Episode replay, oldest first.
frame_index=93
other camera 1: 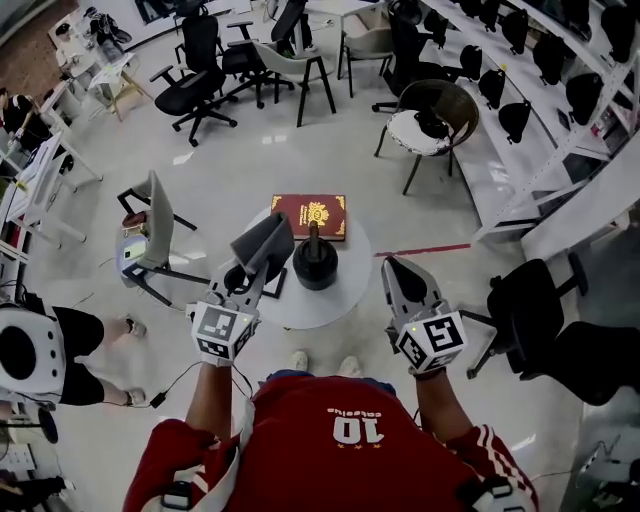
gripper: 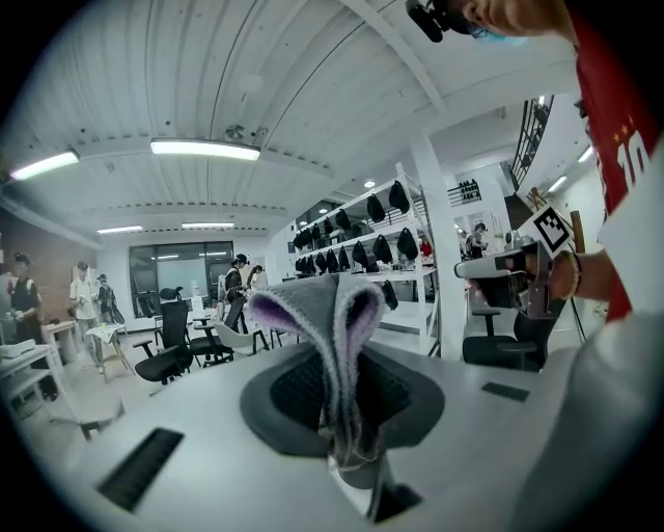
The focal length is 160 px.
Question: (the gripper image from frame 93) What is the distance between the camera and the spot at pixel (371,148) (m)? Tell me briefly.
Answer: Depth: 1.97 meters.

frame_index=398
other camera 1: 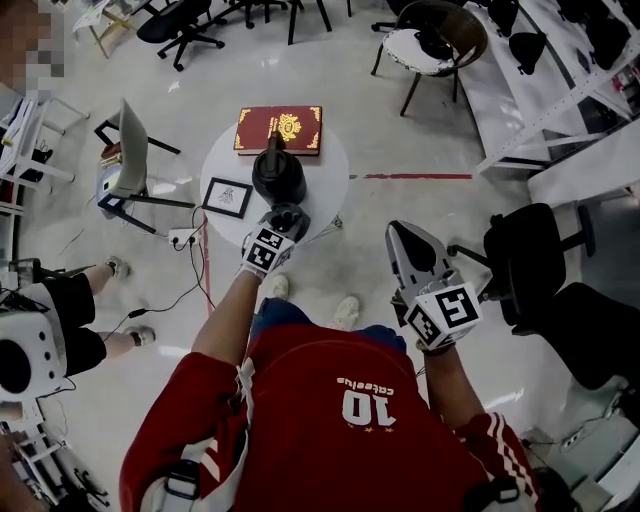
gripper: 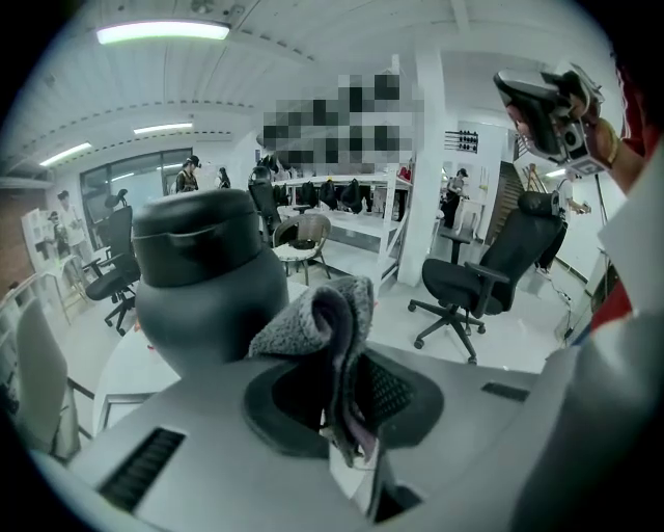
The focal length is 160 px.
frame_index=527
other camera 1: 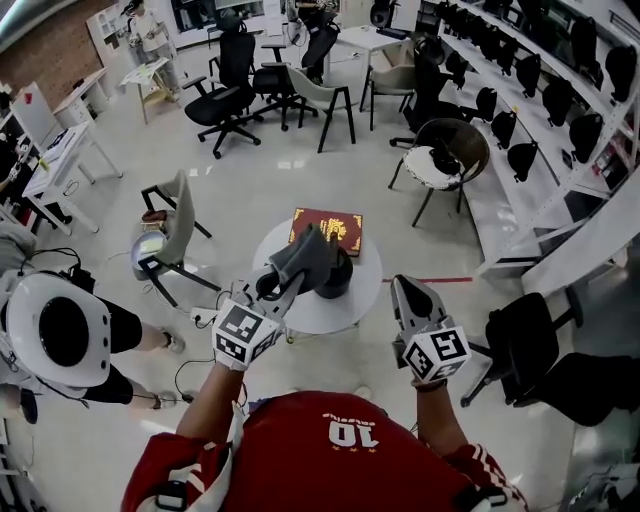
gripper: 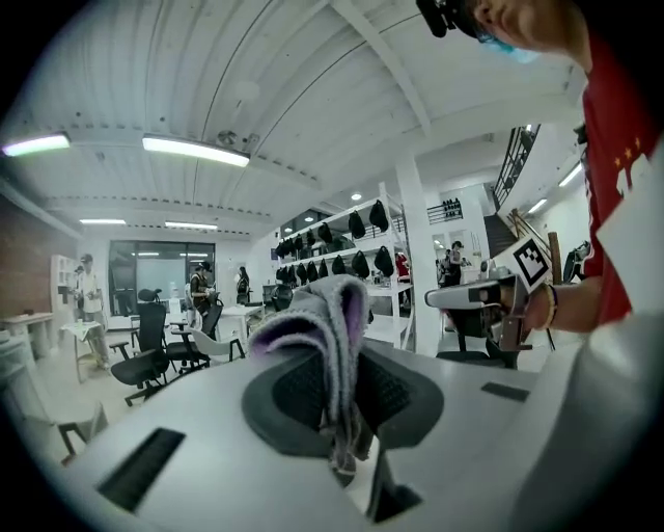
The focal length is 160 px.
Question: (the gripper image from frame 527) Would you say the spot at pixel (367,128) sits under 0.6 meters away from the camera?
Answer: No

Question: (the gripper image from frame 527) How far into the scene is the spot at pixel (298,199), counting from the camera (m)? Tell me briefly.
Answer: Depth: 3.18 meters.

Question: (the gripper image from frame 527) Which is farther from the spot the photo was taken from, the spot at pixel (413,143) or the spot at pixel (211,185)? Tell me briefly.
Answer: It would be the spot at pixel (211,185).

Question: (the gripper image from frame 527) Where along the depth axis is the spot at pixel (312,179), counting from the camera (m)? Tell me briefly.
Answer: The spot at pixel (312,179) sits about 2.62 meters away.

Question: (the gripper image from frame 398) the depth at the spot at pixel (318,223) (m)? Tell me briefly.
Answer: I'd estimate 1.42 meters.

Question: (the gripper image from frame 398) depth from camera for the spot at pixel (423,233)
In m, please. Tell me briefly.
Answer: I'd say 1.45 meters.

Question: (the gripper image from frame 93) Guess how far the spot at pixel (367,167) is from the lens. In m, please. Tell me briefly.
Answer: Estimated at 2.18 meters.

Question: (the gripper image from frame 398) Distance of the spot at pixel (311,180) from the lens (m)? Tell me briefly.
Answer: Approximately 1.46 meters.

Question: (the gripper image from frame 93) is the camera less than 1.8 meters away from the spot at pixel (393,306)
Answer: Yes

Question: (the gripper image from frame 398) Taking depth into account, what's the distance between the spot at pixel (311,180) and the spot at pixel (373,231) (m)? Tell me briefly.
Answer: 0.83 meters

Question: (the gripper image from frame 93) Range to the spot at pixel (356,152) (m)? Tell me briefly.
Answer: Somewhere near 2.17 meters.

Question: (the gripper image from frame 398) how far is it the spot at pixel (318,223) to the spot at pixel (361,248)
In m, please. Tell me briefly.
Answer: Approximately 0.88 meters.

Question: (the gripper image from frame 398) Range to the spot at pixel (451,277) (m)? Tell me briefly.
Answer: 0.87 meters from the camera.

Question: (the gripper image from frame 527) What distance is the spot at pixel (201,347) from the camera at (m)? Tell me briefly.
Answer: That's 1.15 meters.

